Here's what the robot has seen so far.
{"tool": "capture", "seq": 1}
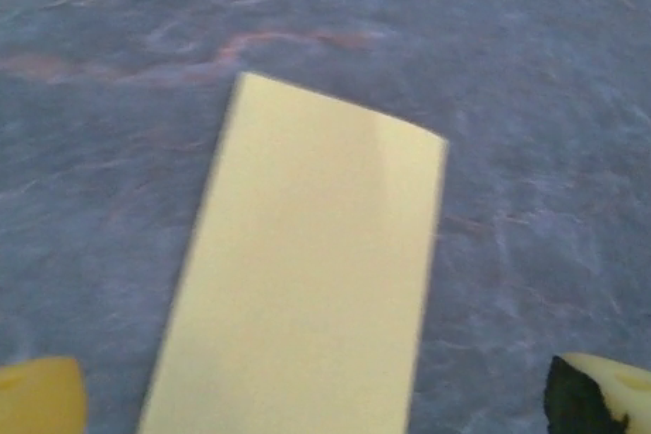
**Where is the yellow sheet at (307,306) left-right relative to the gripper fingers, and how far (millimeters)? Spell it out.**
One millimetre to the left

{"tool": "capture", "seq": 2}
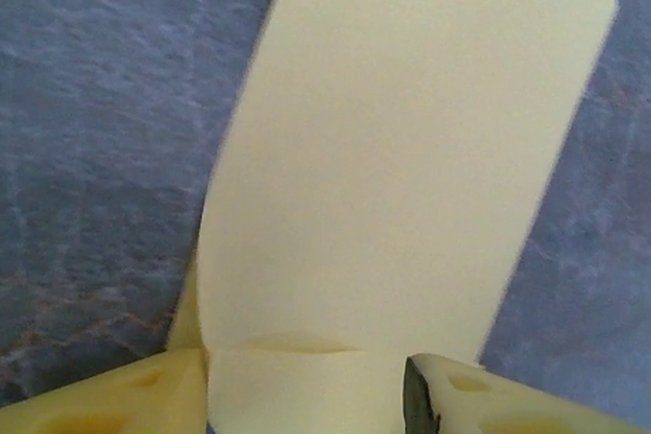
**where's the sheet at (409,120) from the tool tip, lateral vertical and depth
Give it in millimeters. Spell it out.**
Twenty-one millimetres to the right, then thirty-one millimetres up, then forty-five millimetres forward

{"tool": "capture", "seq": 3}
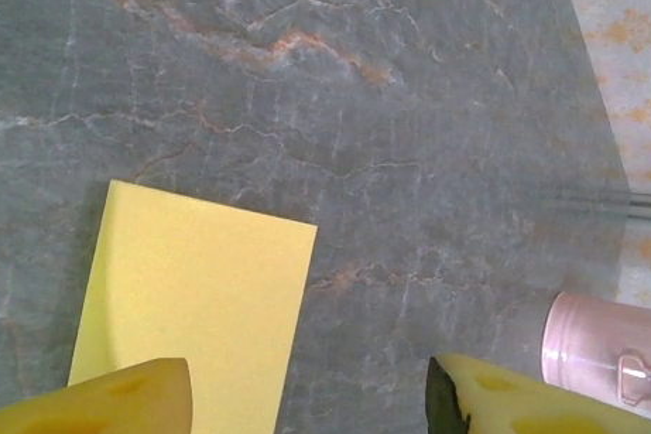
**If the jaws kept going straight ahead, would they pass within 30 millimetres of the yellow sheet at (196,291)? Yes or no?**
No

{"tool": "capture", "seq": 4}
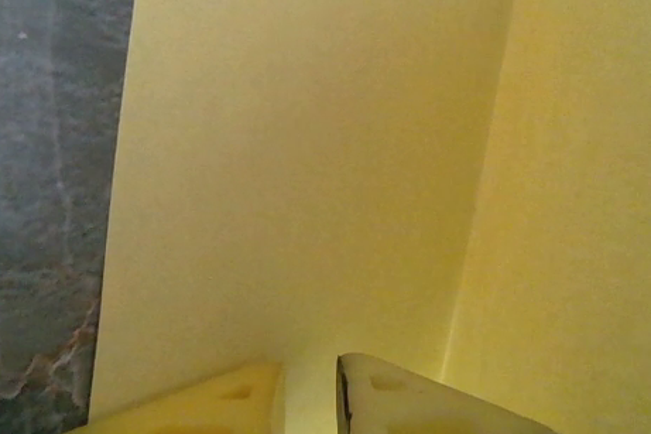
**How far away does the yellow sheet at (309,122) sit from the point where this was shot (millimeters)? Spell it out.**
Ninety millimetres

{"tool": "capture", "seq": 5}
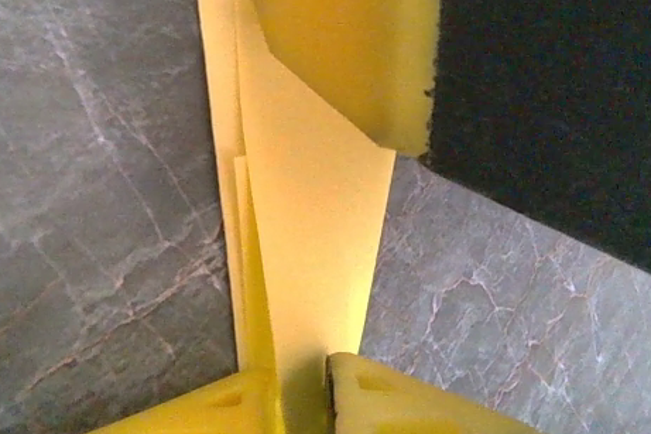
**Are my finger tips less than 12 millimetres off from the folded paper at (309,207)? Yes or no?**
No

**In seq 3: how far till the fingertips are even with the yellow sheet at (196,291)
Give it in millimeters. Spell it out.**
Ninety millimetres

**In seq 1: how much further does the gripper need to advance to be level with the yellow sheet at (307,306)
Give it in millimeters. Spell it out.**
One hundred ten millimetres

